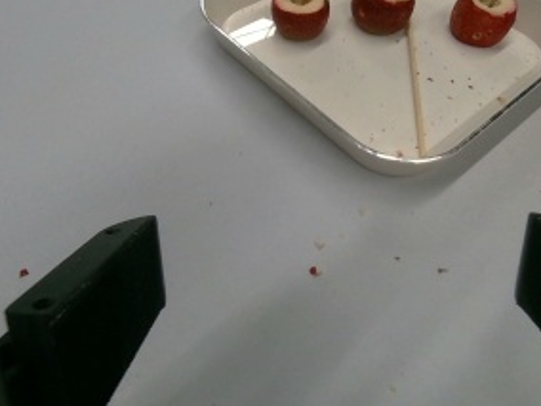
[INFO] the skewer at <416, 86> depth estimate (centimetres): 19.2
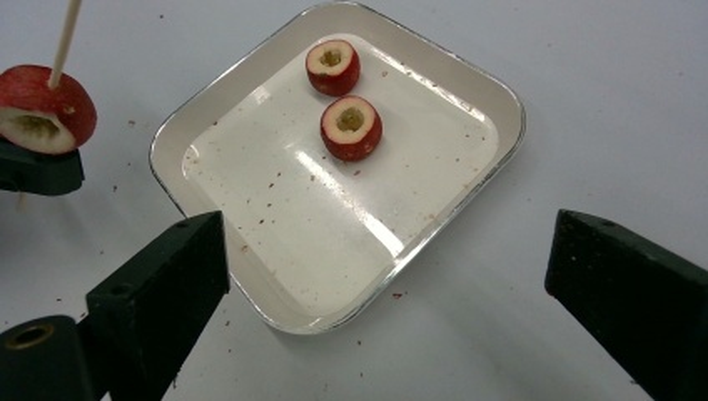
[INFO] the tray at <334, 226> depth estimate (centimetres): 17.0
